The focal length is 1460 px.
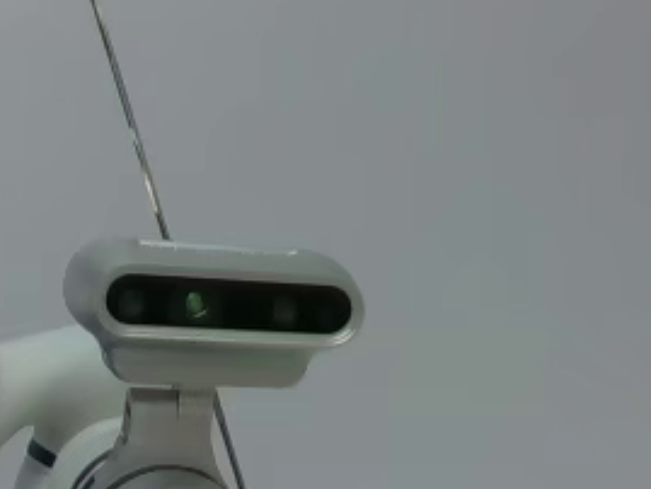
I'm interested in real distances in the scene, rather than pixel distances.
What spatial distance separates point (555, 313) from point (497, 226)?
6.7cm

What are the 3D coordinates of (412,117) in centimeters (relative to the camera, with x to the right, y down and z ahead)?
(5.5, -8.0, 92.6)

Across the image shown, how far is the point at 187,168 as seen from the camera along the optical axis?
90.1cm

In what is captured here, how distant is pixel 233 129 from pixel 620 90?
25.1 centimetres

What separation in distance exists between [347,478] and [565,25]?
1.046ft

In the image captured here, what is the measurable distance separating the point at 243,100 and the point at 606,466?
1.068 feet

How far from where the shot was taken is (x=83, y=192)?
0.887 meters

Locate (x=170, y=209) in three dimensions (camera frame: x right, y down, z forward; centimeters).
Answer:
(-9.5, -2.2, 89.8)

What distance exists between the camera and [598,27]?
0.951m

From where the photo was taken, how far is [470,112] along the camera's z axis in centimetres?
93.3

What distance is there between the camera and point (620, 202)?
949mm

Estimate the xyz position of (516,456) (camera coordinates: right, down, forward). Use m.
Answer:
(0.120, 0.133, 0.927)

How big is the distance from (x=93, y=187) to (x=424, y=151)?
20.9 cm

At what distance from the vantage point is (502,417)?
92.7 centimetres

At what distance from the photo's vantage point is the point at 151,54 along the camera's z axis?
0.900m

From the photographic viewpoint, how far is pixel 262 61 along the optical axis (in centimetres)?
91.1

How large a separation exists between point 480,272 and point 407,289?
0.048 metres

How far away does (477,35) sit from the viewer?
937 millimetres
